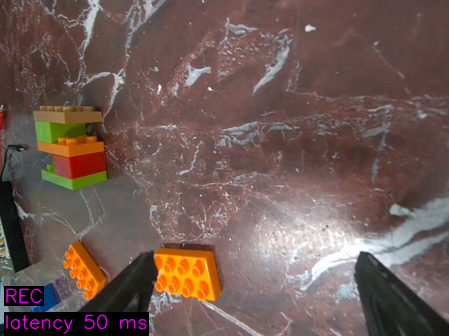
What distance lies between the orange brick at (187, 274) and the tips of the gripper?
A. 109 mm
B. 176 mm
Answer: A.
